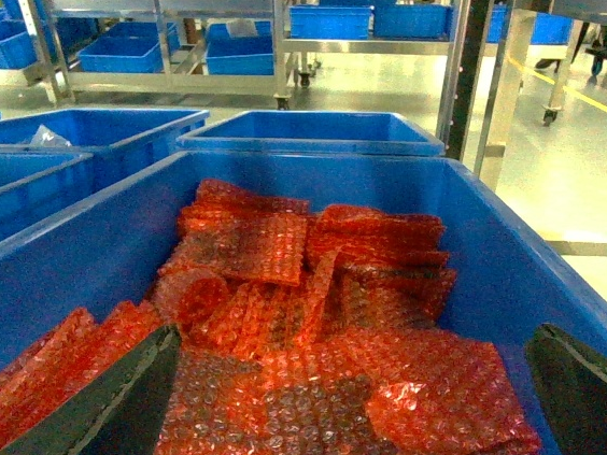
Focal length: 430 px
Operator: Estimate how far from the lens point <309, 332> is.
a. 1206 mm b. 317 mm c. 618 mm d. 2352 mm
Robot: b
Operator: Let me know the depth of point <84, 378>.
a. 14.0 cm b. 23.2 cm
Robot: b
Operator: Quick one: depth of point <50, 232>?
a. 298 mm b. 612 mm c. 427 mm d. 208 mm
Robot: a
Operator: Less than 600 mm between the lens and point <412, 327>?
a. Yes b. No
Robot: a
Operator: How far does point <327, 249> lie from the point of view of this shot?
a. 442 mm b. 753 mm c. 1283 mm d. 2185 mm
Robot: a
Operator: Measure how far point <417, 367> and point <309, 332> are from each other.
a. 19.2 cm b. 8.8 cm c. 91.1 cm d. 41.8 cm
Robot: b
